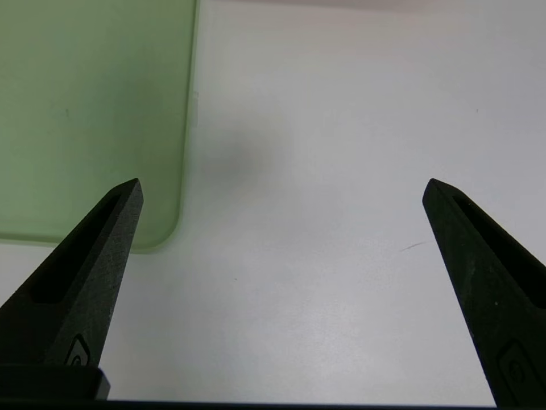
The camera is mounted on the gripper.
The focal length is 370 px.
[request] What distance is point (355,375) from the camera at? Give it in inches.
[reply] 12.4
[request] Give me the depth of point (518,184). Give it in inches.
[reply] 13.2
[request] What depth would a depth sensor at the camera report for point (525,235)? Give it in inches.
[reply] 13.1
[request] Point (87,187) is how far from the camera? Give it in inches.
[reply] 12.0
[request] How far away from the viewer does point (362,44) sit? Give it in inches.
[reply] 13.1
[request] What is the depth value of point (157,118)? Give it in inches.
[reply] 12.3
